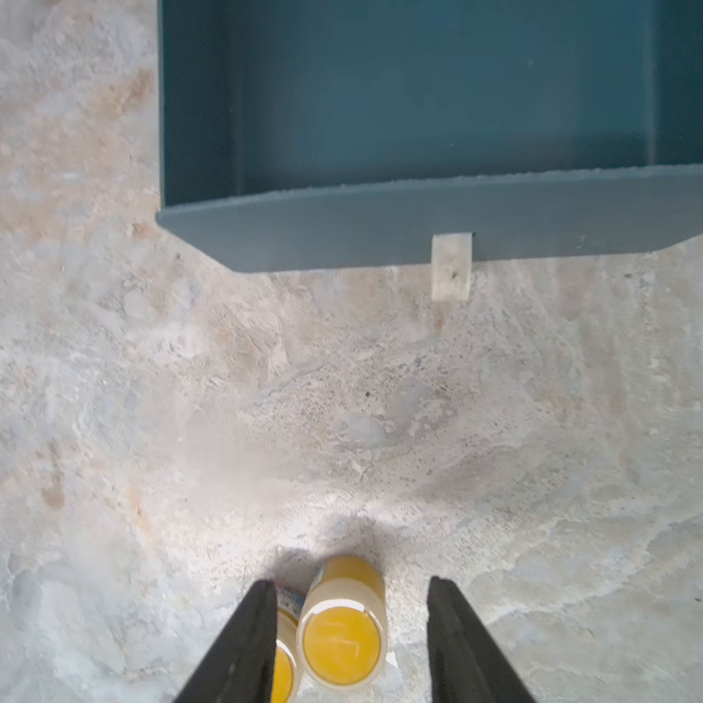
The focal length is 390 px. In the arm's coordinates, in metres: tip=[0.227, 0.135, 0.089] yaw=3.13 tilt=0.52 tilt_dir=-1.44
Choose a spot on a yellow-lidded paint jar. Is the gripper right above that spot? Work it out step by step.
Yellow-lidded paint jar: pixel (343, 625)
Going straight down, the gripper lands at: (369, 502)
Gap right in the image ~ -0.008 m
Gap up in the image ~ -0.034 m
Image right, in the arm's axes = (cos(yaw), sin(yaw)) = (cos(3.13), sin(3.13)) = (-1.000, 0.012)
Image up, in the arm's axes = (-sin(yaw), cos(yaw)) = (-0.012, -1.000)
Move = gap right * image right + gap up * image up = -0.008 * (-1.000, 0.012) + (-0.034) * (-0.012, -1.000) = (0.008, 0.034) m
Goal = tip + move = (0.227, 0.135) + (0.008, 0.034) = (0.235, 0.169) m
Distance to move = sqrt(0.008**2 + 0.034**2) = 0.035 m
Lined up (within 0.02 m)? 0.035 >= 0.02, so no
